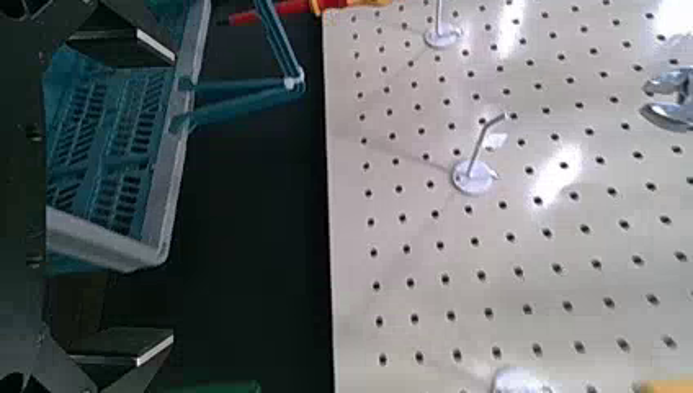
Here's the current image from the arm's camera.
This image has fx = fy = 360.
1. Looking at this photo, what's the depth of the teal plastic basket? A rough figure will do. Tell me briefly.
Maybe 33 cm.
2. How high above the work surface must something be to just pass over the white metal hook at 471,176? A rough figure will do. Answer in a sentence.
Its top is 6 cm up.
